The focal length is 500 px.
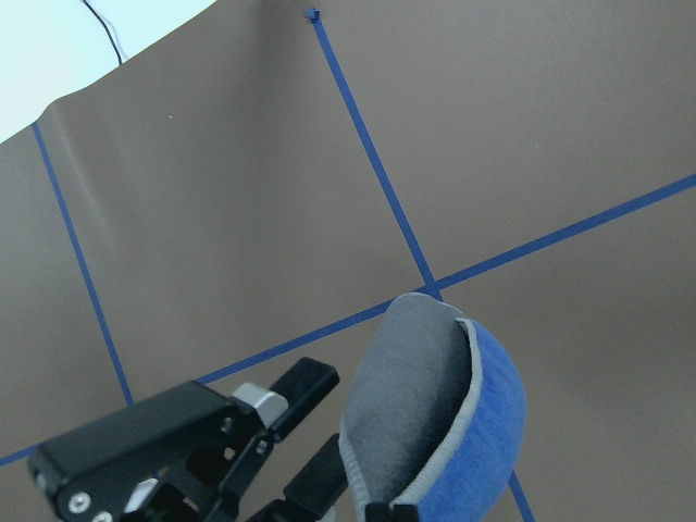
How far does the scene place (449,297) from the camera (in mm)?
513

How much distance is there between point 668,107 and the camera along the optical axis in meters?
0.456

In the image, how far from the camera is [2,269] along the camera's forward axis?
26.99 inches

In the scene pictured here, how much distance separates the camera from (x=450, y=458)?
194 mm

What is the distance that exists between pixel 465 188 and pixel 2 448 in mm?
702

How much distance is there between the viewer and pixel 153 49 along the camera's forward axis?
61.7cm

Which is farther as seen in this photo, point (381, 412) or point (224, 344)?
point (224, 344)

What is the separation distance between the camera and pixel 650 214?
18.13 inches

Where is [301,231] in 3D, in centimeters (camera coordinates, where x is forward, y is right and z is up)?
(56.0, -5.3, 3.2)

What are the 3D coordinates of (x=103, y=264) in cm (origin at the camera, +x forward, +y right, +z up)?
(63.7, -31.1, -0.7)

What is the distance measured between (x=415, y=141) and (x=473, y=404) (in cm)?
35.6

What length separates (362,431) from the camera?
23.5 cm

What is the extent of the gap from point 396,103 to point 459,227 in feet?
0.482

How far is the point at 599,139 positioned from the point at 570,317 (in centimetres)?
17.0

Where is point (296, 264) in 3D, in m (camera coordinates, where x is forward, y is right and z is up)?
(0.561, -0.059, -0.006)

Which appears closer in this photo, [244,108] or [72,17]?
[244,108]

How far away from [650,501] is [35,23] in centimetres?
103.2

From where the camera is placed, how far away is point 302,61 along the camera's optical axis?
0.560 metres

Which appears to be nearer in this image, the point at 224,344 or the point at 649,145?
the point at 649,145

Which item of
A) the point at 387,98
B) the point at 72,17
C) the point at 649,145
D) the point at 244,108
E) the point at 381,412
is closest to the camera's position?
the point at 381,412

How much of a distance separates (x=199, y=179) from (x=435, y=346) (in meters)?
0.421

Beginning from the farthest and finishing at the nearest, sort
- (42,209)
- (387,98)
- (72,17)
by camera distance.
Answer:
(72,17) > (42,209) > (387,98)

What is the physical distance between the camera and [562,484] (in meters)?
0.481
